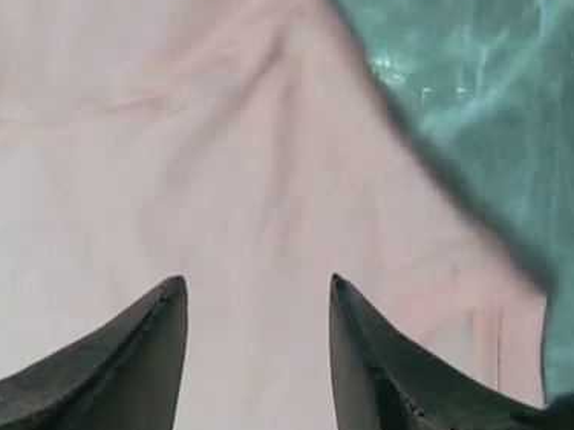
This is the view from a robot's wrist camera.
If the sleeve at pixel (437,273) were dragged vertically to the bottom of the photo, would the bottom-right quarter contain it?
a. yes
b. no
a
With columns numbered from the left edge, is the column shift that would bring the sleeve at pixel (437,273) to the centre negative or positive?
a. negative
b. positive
a
